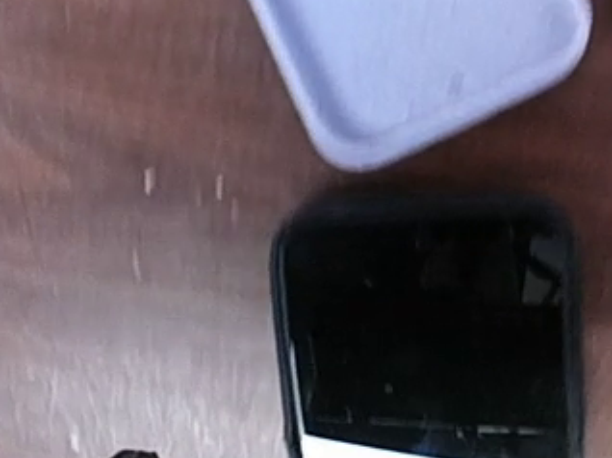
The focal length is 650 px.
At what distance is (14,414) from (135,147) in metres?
0.102

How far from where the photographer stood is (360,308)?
0.163m

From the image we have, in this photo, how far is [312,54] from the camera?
0.545 feet

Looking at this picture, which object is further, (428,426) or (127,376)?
(127,376)

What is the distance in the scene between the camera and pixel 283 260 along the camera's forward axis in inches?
6.52

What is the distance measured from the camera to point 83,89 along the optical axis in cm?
18.9

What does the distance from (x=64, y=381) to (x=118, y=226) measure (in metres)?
0.055

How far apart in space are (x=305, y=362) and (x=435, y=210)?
0.051 metres

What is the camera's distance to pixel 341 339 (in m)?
0.165

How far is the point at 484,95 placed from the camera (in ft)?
0.507

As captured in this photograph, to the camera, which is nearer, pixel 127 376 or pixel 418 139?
pixel 418 139

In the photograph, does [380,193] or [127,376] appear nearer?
[380,193]

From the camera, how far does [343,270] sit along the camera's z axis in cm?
16.3

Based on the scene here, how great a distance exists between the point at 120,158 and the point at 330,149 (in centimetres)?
6.5

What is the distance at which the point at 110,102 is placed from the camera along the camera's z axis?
18.7 centimetres

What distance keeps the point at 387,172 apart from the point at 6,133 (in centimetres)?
12.4

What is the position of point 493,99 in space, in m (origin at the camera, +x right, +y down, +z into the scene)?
(0.046, -0.032, 0.154)

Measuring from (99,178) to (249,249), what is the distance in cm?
5.1

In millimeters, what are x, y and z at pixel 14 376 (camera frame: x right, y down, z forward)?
(-98, 51, 203)

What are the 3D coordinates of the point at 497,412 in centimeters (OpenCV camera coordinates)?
(4.7, 4.8, 15.9)

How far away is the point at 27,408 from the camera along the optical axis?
20.2 centimetres
